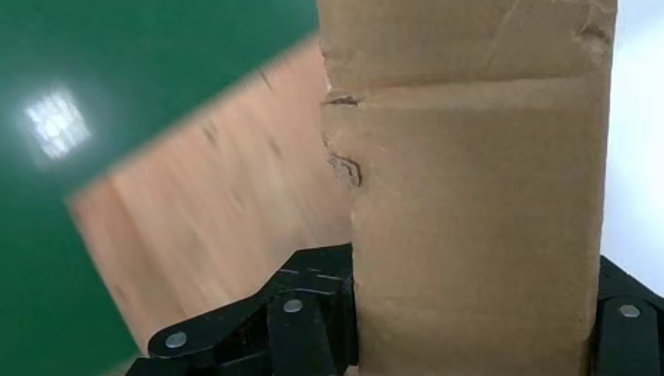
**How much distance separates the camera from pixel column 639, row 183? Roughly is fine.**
~45 centimeters

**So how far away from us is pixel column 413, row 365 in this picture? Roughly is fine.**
~13 centimeters

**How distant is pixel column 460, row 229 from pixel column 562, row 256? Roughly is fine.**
~2 centimeters

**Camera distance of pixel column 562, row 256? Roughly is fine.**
~11 centimeters

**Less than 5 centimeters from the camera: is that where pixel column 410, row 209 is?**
no

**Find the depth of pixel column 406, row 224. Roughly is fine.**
~12 centimeters

